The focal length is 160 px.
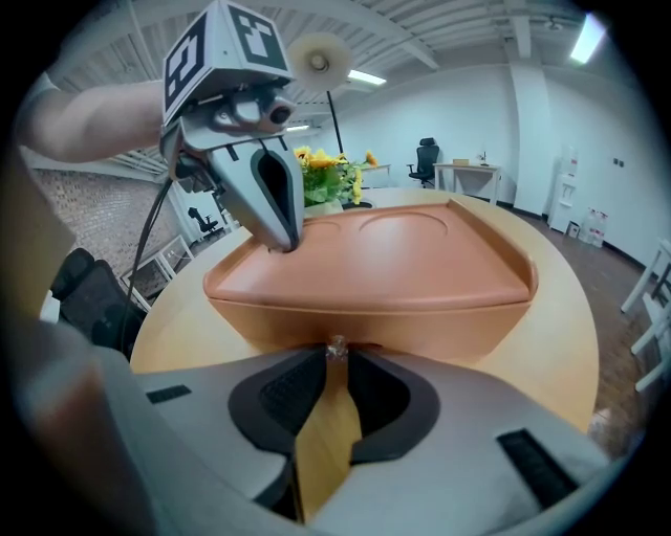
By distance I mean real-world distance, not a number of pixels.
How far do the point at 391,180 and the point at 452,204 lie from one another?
13.766ft

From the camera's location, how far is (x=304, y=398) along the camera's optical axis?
75mm

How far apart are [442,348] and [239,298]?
0.473 ft

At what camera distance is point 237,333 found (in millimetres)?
156

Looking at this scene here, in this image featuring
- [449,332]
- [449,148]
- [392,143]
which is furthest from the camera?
[392,143]

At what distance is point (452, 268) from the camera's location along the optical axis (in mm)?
82

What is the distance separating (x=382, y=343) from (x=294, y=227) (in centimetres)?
12.1

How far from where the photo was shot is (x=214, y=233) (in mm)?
3925

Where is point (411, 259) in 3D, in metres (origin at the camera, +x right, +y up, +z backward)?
(0.048, 0.005, -0.097)

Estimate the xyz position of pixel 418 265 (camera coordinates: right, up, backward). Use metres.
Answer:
(0.050, 0.001, -0.091)

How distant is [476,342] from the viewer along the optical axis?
0.251ft

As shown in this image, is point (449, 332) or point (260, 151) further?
point (260, 151)

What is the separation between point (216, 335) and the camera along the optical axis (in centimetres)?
15.7

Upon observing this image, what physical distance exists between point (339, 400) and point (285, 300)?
8.3 centimetres

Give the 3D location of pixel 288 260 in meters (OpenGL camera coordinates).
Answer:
(-0.040, 0.006, -0.128)

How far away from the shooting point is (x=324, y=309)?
85 millimetres

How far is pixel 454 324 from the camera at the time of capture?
71mm

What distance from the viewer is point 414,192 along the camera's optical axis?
511 millimetres

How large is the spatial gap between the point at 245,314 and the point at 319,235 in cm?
9.8

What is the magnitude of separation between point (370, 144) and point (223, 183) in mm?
4531

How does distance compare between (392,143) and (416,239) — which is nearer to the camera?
(416,239)

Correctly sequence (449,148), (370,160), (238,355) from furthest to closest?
(449,148) > (370,160) > (238,355)

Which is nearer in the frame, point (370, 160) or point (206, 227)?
point (370, 160)
